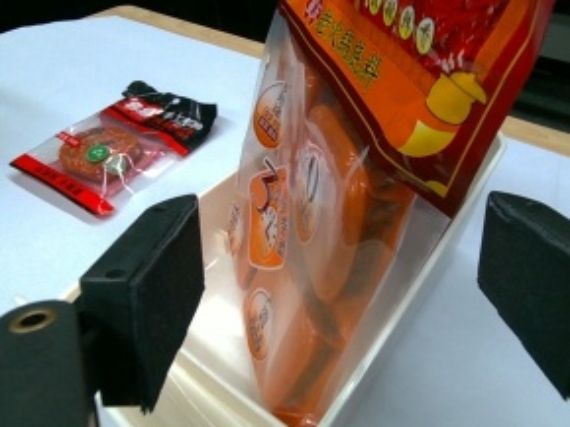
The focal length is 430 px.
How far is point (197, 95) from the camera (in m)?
0.459
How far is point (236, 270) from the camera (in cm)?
24.5
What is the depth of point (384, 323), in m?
0.152
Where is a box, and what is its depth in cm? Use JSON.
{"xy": [219, 388], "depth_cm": 18.0}
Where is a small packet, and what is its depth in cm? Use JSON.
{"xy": [114, 150], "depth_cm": 35.1}
